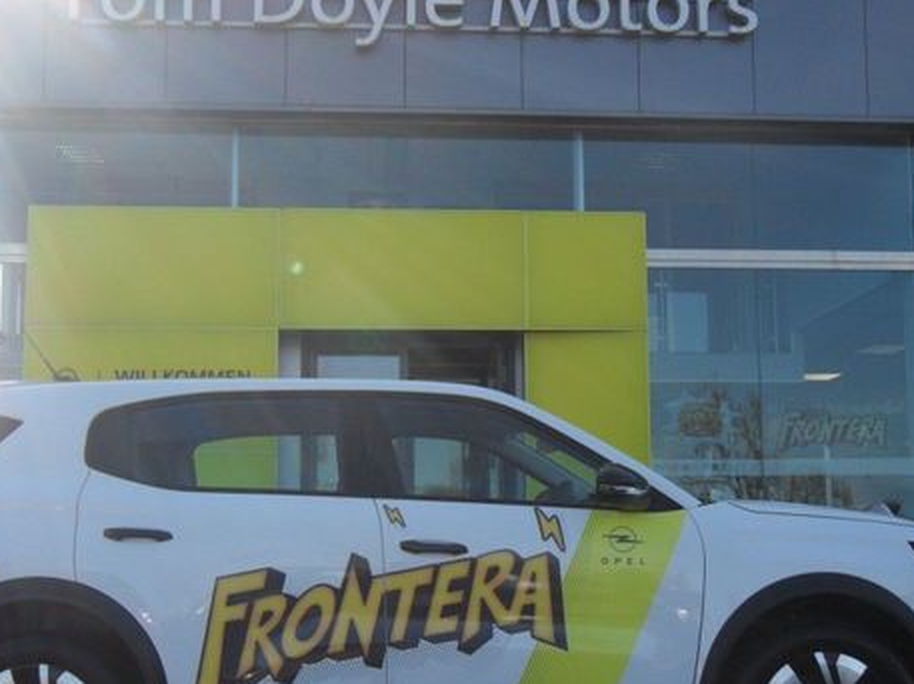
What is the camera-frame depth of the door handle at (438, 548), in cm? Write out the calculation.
Edge pixels: (399, 546), (468, 550)
Real span parallel to the image plane ≈ 23.3 cm
Span in the image = sqrt((468 - 399)^2 + (550 - 546)^2) = 69 px
Focal length ≈ 970 px
Distance = focal length * real span / span in the image = 970 * 23.3 / 69 = 327.6 cm
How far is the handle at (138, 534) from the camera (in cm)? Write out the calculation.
Edge pixels: (102, 534), (172, 535)
Real span parallel to the image plane ≈ 23.3 cm
Span in the image = sqrt((172 - 102)^2 + (535 - 534)^2) = 70 px
Distance = focal length * real span / span in the image = 970 * 23.3 / 70 = 322.9 cm
